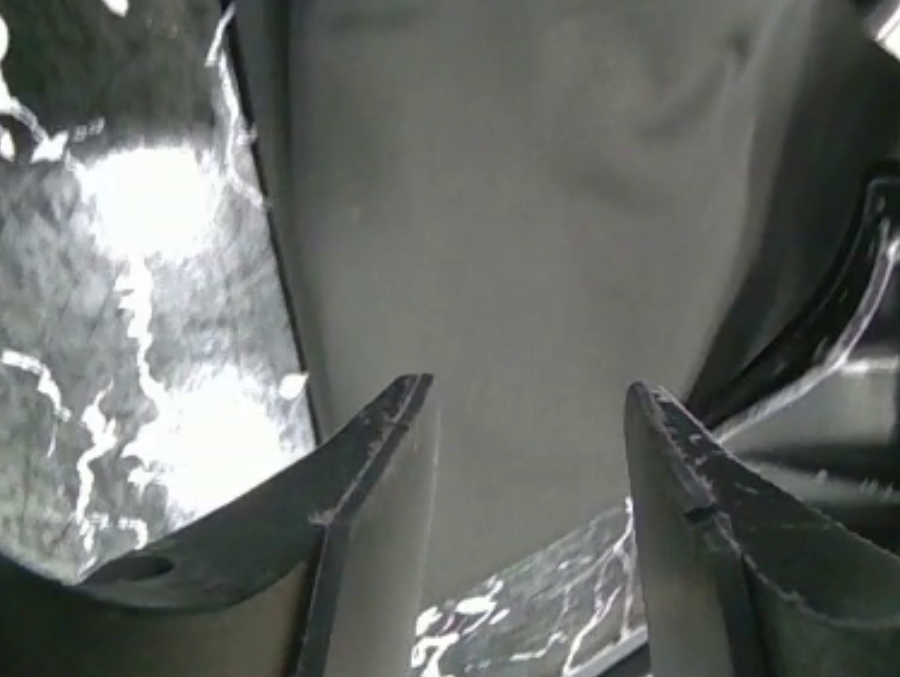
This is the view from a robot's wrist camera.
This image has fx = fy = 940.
From the wrist camera view, how far is the black t-shirt located at 540,80 from the fingertips?
Options: 0.083 m | 0.333 m | 0.166 m
0.083 m
